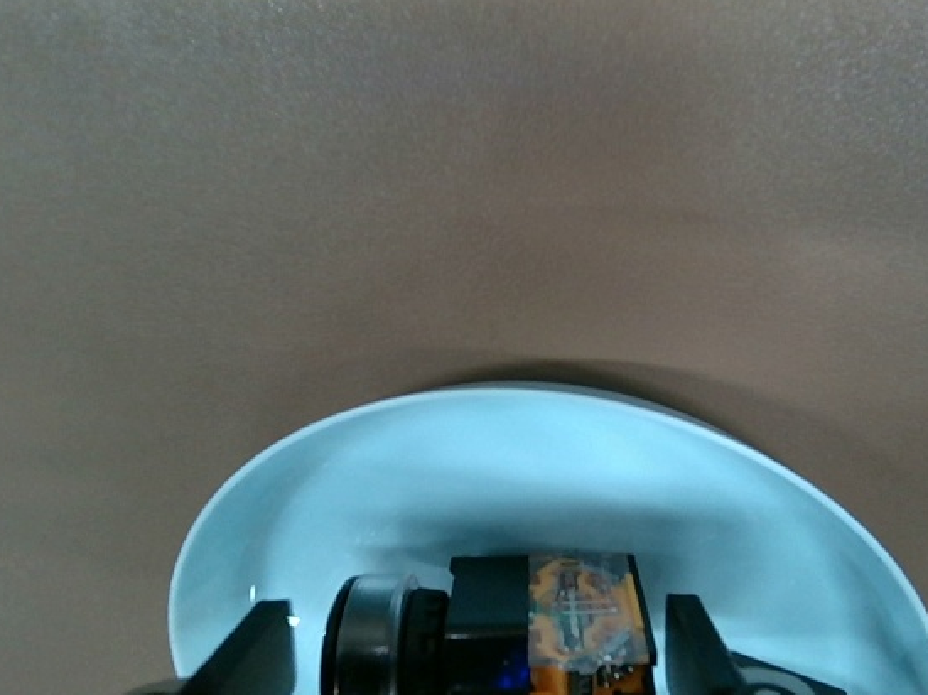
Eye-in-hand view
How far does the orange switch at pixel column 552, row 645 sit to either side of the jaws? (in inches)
right 0.6

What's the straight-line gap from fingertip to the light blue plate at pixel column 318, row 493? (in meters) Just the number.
0.051

